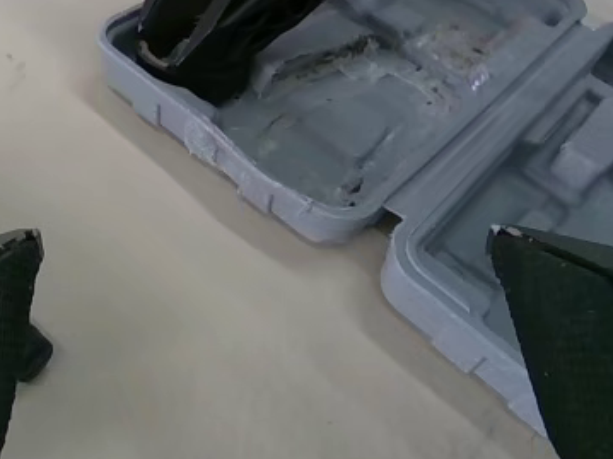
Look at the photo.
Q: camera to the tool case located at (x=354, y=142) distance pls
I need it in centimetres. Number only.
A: 24.5
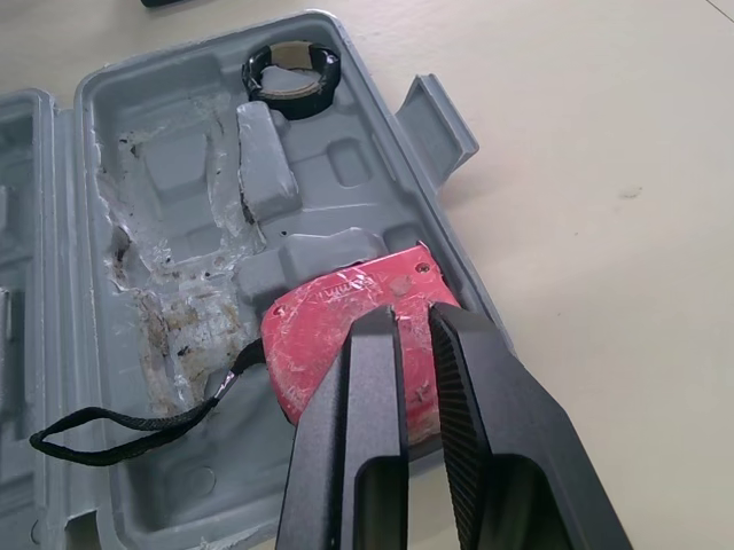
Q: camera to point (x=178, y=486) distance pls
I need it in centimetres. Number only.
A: 13.3
